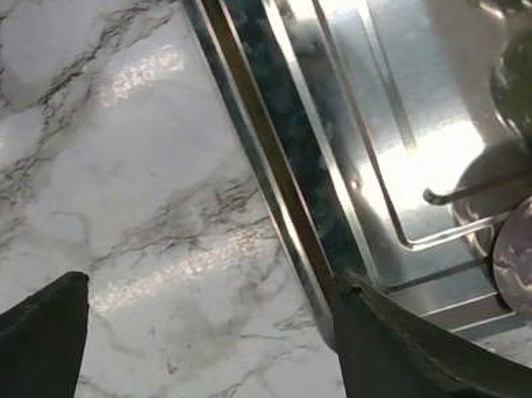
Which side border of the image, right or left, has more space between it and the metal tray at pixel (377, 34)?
left

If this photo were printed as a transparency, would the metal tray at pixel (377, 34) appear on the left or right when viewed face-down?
left

